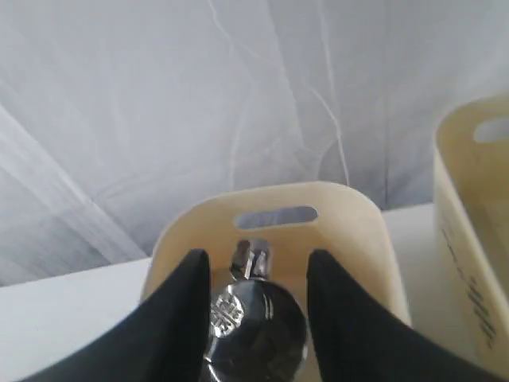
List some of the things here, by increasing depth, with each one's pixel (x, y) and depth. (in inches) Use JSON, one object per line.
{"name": "shiny metal pot lid", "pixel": [258, 333], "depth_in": 9.2}
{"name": "beige plastic bin", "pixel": [348, 225], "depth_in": 12.6}
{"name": "beige plastic bin", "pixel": [472, 192], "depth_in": 15.8}
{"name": "white sheer curtain", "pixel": [118, 118], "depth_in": 16.2}

